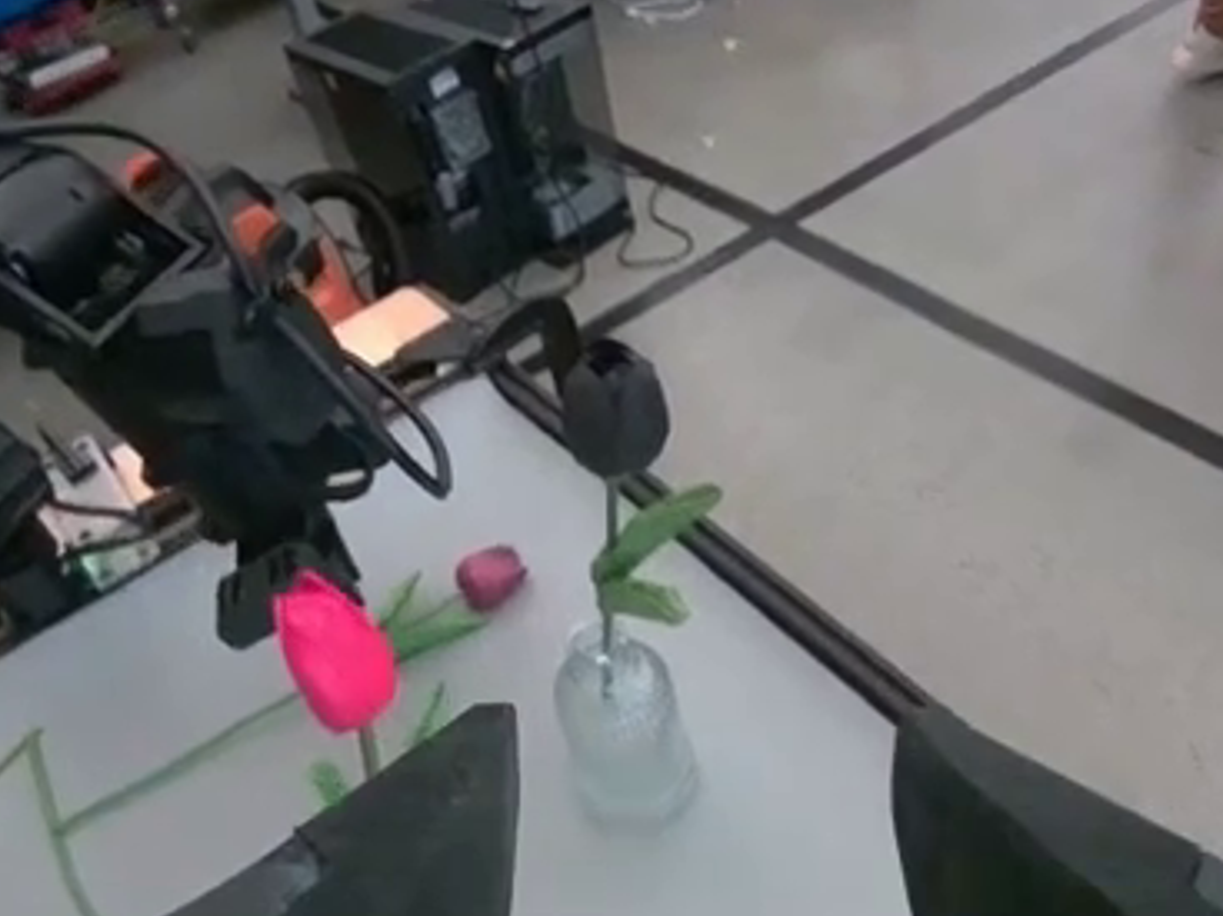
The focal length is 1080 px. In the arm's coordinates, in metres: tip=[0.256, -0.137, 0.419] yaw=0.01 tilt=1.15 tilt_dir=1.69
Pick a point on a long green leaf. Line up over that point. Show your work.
Long green leaf: at (678, 514)
Going straight down, the gripper lands: below the image
Gap right in the image: about -0.027 m
Gap up in the image: about 0.222 m
Image right, in the arm's axes = (cos(yaw), sin(yaw)) = (cos(0.01), sin(0.01)) = (1.000, 0.010)
Image up, in the arm's axes = (-sin(yaw), cos(yaw)) = (-0.010, 1.000)
Move = gap right * image right + gap up * image up = -0.027 * (1.000, 0.010) + 0.222 * (-0.010, 1.000) = (-0.029, 0.222) m
New position = tip + move = (0.256, -0.137) + (-0.029, 0.222) = (0.227, 0.085) m
Distance to move = sqrt((-0.029)^2 + 0.222^2) = 0.224 m
Lined up to begin with (within 0.02 m)? 0.224 >= 0.02, so no
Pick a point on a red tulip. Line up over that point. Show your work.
Red tulip: at (334, 651)
Going straight down, the gripper lands: below the image
Gap right in the image: about -0.114 m
Gap up in the image: about 0.123 m
Image right, in the arm's axes = (cos(yaw), sin(yaw)) = (cos(0.01), sin(0.01)) = (1.000, 0.010)
Image up, in the arm's axes = (-sin(yaw), cos(yaw)) = (-0.010, 1.000)
Move = gap right * image right + gap up * image up = -0.114 * (1.000, 0.010) + 0.123 * (-0.010, 1.000) = (-0.115, 0.122) m
New position = tip + move = (0.256, -0.137) + (-0.115, 0.122) = (0.141, -0.015) m
Distance to move = sqrt((-0.115)^2 + 0.122^2) = 0.168 m
Lined up to begin with (within 0.02 m)? 0.168 >= 0.02, so no
